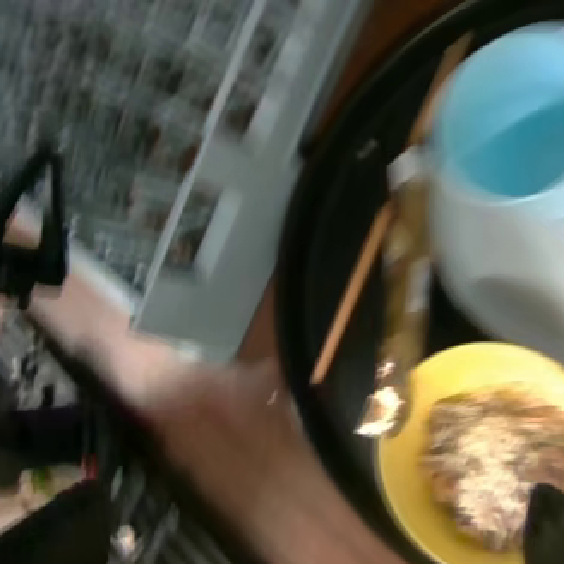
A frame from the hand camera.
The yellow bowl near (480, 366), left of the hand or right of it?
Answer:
The yellow bowl near (480, 366)? right.
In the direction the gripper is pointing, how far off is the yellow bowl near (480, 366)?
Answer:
Roughly 19.2 centimetres ahead of the tips.
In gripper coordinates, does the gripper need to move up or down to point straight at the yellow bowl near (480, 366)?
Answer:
It's down.
